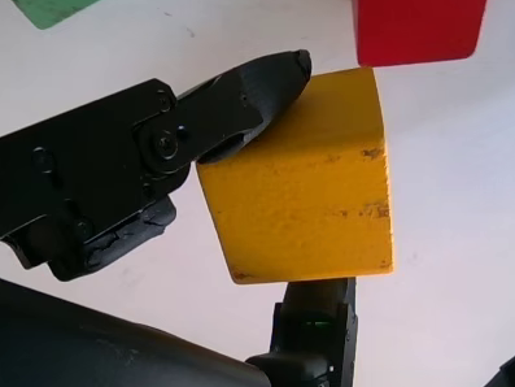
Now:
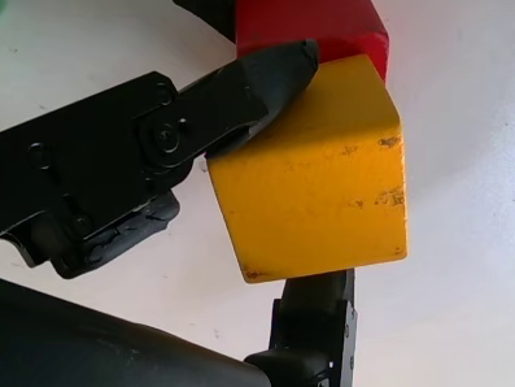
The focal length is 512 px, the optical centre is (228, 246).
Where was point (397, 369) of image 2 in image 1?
[466, 259]
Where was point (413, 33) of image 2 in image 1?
out of view
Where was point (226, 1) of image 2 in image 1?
out of view
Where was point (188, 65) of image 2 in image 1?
out of view
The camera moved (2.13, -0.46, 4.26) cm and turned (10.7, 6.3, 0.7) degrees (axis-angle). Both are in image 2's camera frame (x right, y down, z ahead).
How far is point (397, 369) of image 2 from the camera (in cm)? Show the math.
Same point in image 1: (466, 259)
Lens distortion: small
Corrected for the turn = (466, 259) rotated by (-10.7, -6.3, -0.7) degrees = (405, 351)
Disparity in y = 351 - 369 = -18 px
Pixels from centre = 351 - 246 = 105 px
Depth = (focal length · move down - pixels from centre · move ahead) / disparity = (512 · (-0.46) - 105 · 4.26) / (-18) = (-235.52 - 447.3) / (-18) = -682.82 / (-18) = 37.9 cm
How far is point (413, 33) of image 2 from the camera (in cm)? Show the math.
Same point in image 1: out of view, so can't triangulate
Depth by eye ≈ 19.7 cm
